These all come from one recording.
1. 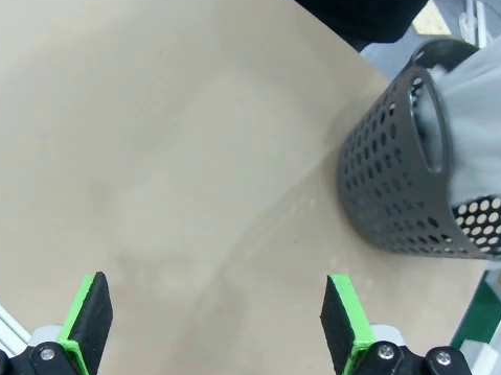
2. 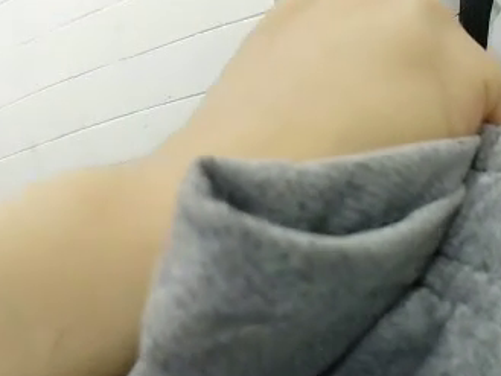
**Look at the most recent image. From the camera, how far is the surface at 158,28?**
Its depth is about 173.9 cm.

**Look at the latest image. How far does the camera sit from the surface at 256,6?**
About 165.5 cm from the camera.

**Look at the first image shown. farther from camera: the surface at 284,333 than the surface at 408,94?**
yes

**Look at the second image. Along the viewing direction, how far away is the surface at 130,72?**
Roughly 180.3 cm.

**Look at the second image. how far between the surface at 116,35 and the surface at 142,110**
~27.0 cm

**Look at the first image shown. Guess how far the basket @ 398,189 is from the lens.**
I'd estimate 35.9 cm.

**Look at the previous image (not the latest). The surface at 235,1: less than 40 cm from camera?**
no

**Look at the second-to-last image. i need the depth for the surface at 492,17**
That's 223.5 cm.

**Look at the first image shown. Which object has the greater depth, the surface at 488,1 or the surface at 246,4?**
It's the surface at 488,1.

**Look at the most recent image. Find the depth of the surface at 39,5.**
Depth: 180.7 cm.

